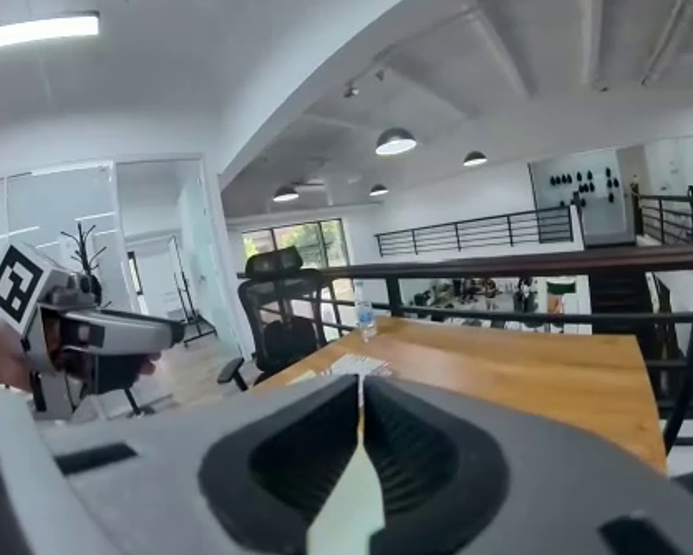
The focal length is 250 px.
### Is the spot at x=201, y=345 out past 7.4 ft from the camera? Yes or no?
yes

### Work out how far the spot at x=227, y=91 is from the camera's viewpoint. Roughly is fine.
about 7 ft

### the camera and the spot at x=388, y=143 less than 20 ft apart? Yes or no?
yes

### In this picture, how far from the camera is the spot at x=551, y=237? Roughly is fine.
about 16 ft

### Please estimate how far the spot at x=395, y=135 lies from the spot at x=227, y=91. Roughly is fine.
about 6 ft

